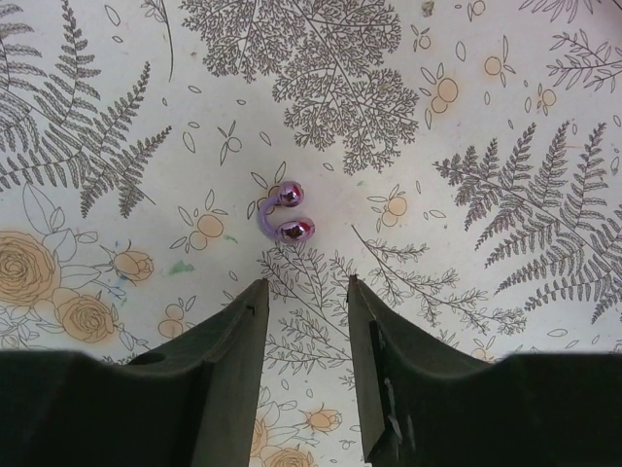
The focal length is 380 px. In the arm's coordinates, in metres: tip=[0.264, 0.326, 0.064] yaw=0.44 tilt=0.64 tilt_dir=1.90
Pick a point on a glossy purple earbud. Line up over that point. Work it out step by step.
Glossy purple earbud: pixel (296, 231)
Where the gripper would land: (301, 251)
Gap right in the picture ≈ -0.002 m
Gap up in the picture ≈ 0.012 m
Picture right, in the arm's axes = (cos(yaw), sin(yaw)) = (cos(0.44), sin(0.44)) = (0.905, 0.426)
Picture up, in the arm's axes = (-sin(yaw), cos(yaw)) = (-0.426, 0.905)
Move = gap right · picture right + gap up · picture up = -0.002 · (0.905, 0.426) + 0.012 · (-0.426, 0.905) = (-0.007, 0.010) m
Goal = tip + move = (0.264, 0.326) + (-0.007, 0.010) = (0.257, 0.336) m
Distance to move = √((-0.007)² + 0.010²) = 0.012 m
Lined up already (within 0.02 m)? 0.012 < 0.02, so yes
